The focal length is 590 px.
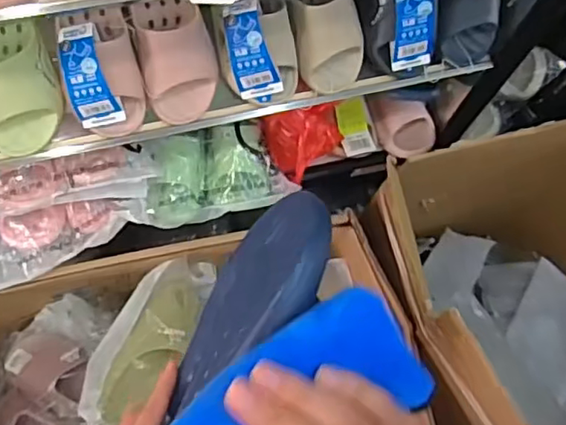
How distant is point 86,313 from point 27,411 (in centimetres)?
18.0

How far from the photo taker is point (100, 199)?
2.979ft

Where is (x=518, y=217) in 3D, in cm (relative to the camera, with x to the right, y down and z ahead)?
(56.6, 0.3, 154.4)

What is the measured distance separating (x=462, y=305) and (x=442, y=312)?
33.7 centimetres

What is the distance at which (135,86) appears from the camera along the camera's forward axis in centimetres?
74.6

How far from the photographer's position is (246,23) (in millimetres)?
737

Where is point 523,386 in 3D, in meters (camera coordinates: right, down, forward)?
(0.423, 0.304, 1.171)

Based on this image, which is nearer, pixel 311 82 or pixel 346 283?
pixel 311 82

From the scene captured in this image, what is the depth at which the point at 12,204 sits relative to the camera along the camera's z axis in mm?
804

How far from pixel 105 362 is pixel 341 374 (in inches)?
27.13

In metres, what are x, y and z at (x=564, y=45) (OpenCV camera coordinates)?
(0.491, -0.300, 1.088)

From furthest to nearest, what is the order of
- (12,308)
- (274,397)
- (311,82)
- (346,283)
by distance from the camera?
(346,283)
(12,308)
(311,82)
(274,397)

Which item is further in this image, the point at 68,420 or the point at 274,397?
the point at 68,420

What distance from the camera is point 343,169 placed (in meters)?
1.117

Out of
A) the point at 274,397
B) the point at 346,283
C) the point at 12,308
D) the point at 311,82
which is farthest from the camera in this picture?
the point at 346,283

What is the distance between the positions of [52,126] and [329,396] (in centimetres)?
56.9

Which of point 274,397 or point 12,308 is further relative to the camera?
point 12,308

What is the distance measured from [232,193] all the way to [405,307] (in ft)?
1.071

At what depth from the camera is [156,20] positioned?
75.7cm

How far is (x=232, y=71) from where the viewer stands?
0.781 meters

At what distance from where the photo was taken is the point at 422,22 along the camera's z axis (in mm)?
804

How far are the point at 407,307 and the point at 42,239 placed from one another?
22.84 inches

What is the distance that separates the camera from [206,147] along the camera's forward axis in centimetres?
101.9
